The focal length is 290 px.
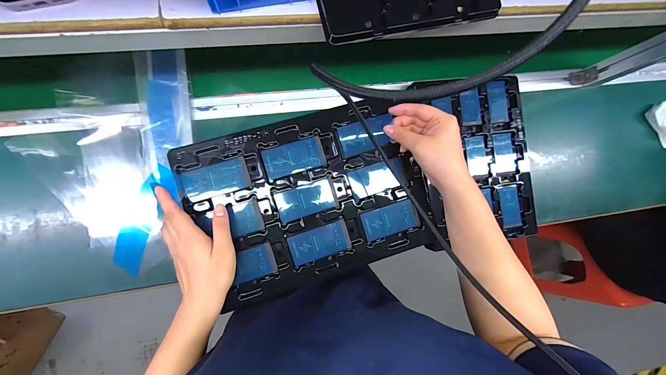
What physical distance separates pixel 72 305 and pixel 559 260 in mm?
2070

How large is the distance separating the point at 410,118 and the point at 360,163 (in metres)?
0.091

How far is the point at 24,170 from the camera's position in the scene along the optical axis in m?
0.472

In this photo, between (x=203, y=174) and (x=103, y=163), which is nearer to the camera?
(x=203, y=174)

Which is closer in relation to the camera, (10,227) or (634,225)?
(10,227)

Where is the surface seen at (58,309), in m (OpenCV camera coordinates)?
(-1.010, 0.447, 1.052)

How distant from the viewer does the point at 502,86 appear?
575mm

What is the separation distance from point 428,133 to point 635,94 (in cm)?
66.3

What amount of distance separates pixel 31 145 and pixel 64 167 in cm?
6.0

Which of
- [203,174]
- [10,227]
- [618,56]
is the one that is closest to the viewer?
[203,174]

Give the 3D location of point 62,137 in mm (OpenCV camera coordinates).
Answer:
(-456, -84, 482)

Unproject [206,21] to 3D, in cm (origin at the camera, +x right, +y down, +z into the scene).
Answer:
(-14.2, -18.6, 32.1)

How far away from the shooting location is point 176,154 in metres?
0.366

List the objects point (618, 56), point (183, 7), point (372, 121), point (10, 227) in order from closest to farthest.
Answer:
point (183, 7)
point (372, 121)
point (10, 227)
point (618, 56)

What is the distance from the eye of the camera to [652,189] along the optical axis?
687 millimetres

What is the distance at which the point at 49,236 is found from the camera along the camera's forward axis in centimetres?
48.1

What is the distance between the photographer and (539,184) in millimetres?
619

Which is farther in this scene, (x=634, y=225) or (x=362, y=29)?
(x=634, y=225)

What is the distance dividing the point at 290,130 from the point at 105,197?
366 millimetres

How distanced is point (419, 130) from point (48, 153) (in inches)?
23.60

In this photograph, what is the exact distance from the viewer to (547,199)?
2.036 ft

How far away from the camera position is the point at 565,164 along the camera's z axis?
62.6 centimetres

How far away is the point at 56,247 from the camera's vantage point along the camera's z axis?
0.482 metres
